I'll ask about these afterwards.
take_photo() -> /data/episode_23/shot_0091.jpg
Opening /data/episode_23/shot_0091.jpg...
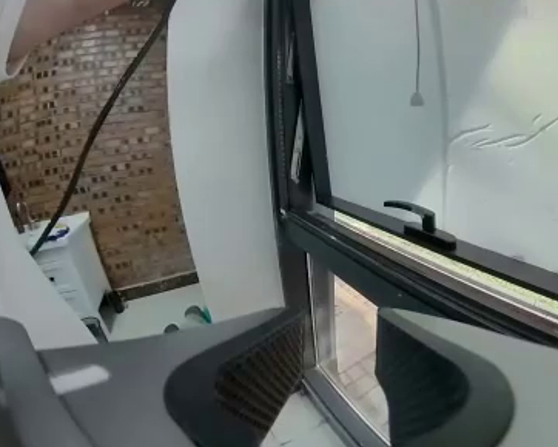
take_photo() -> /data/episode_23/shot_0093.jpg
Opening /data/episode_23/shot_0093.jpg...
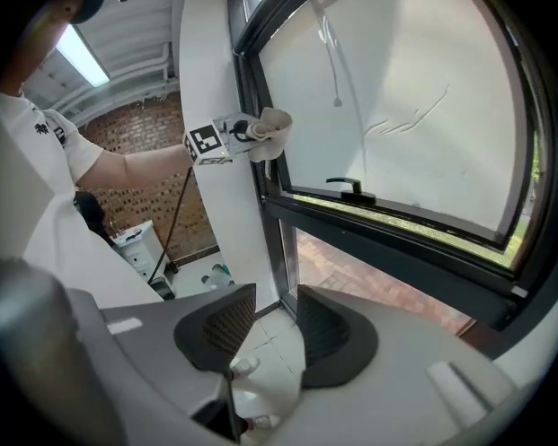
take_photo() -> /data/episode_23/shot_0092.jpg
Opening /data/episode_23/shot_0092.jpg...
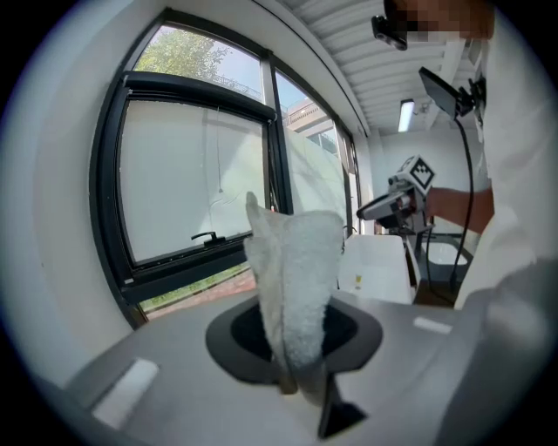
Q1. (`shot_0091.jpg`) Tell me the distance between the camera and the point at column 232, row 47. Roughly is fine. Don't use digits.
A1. Fifty-four centimetres.

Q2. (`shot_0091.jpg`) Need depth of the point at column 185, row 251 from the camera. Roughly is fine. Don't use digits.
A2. One hundred eighty-eight centimetres.

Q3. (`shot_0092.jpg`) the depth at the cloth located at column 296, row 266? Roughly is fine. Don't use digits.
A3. Seven centimetres.

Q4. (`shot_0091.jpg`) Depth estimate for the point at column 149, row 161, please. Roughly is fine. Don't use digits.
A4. One hundred sixty-one centimetres.

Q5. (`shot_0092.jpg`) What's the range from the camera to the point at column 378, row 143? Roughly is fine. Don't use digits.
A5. Two hundred seventeen centimetres.

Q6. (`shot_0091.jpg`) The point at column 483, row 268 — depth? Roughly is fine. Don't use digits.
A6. Twenty-six centimetres.

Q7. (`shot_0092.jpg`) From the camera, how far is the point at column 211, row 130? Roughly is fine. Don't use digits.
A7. Fifty-seven centimetres.

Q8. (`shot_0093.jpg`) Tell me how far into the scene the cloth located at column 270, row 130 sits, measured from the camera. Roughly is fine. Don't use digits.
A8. Twenty-six centimetres.

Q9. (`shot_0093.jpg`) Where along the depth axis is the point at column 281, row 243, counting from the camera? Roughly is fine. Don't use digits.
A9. Eighty-one centimetres.

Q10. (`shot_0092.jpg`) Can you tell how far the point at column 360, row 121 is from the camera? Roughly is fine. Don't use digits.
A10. One hundred eighty-two centimetres.

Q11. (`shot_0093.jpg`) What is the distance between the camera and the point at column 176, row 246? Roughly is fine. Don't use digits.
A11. One hundred fifty-four centimetres.

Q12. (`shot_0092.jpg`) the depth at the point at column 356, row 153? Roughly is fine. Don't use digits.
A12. Two hundred thirty-three centimetres.

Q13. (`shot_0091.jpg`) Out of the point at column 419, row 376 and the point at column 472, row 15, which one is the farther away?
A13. The point at column 472, row 15.

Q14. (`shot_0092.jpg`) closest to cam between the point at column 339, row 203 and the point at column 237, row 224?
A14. The point at column 237, row 224.

